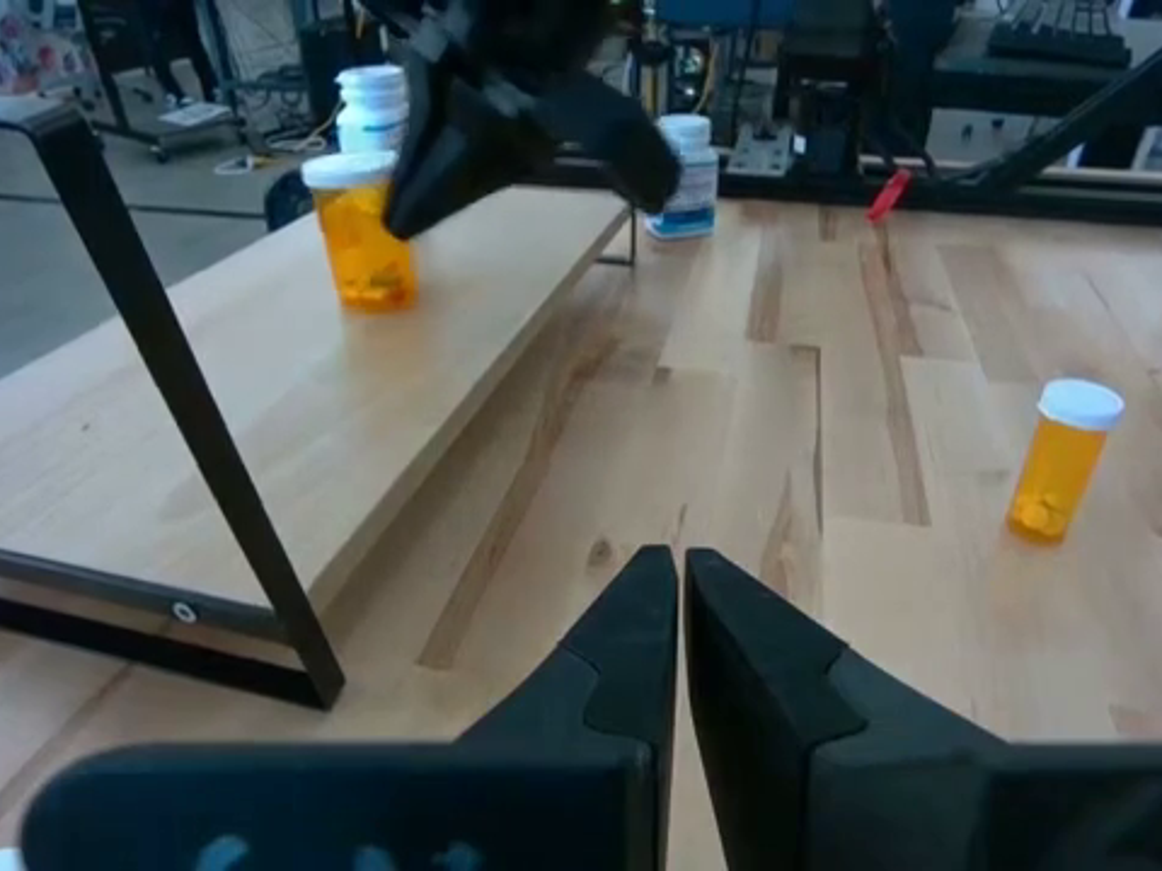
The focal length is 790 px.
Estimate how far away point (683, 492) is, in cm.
39.0
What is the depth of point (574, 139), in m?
0.316
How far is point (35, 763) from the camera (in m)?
0.269
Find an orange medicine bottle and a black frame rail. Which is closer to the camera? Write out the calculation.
Orange medicine bottle: at (1078, 402), depth ≈ 32.5 cm
Black frame rail: at (47, 119), depth ≈ 13.9 cm
Depths: 13.9 < 32.5
Closer: black frame rail
